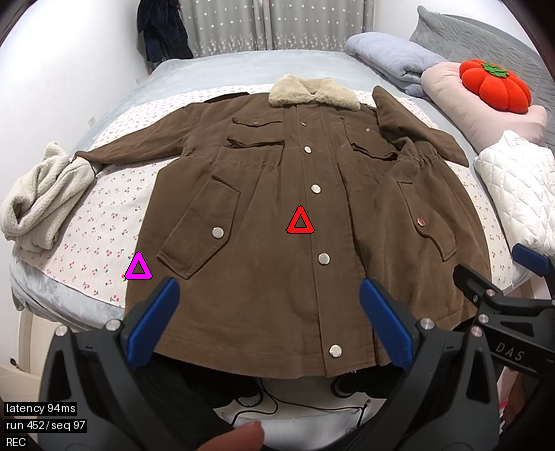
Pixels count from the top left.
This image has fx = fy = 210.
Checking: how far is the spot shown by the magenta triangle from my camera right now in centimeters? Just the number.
23.4
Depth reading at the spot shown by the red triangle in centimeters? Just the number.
29.2
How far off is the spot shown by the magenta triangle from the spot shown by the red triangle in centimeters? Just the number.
22.7
